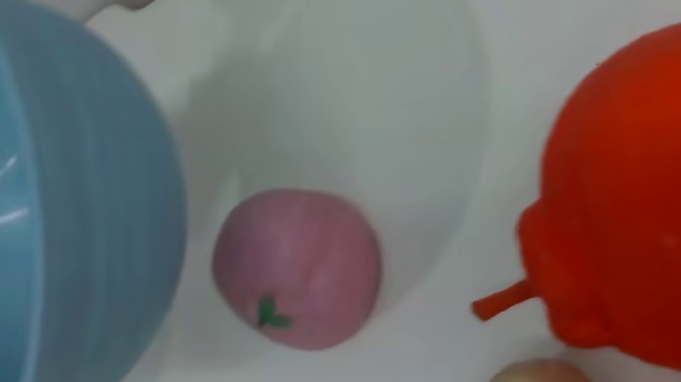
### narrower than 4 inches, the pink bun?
yes

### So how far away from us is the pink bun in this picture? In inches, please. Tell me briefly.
Around 11 inches.

